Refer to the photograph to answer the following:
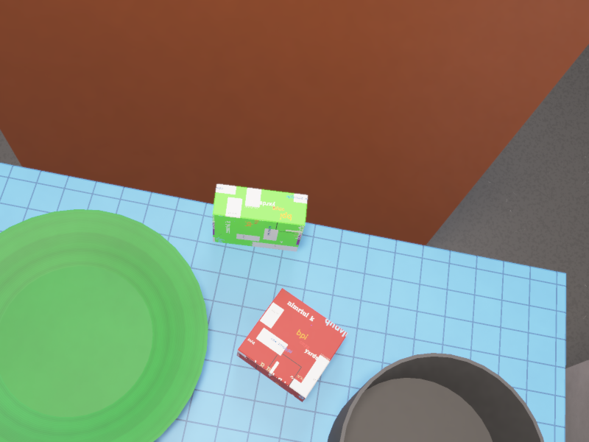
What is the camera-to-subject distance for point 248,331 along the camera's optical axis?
653mm

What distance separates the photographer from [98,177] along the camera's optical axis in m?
1.383

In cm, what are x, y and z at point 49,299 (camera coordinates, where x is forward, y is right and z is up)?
(64.1, -23.2, -7.4)

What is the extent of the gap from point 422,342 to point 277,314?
0.490 ft

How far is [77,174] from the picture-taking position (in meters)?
1.387

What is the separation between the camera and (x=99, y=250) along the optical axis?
2.163 feet

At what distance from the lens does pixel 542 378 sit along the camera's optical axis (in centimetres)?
66.6

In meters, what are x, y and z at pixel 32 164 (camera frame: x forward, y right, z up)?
(1.377, -0.532, 0.114)

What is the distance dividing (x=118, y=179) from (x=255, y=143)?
373 mm

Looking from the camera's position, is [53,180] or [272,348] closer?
[272,348]

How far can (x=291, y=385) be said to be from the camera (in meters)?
0.610

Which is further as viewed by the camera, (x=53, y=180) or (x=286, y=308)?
(x=53, y=180)

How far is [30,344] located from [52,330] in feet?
0.074

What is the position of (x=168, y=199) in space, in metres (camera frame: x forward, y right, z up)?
(0.697, -0.129, 0.022)

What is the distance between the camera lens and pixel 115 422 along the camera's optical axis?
600mm

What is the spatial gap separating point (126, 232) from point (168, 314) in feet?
0.300

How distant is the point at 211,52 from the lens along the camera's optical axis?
93.3 cm

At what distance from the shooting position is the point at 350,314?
0.671 m

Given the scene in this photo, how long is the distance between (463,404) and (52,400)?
379 mm

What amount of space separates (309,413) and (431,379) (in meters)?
0.120
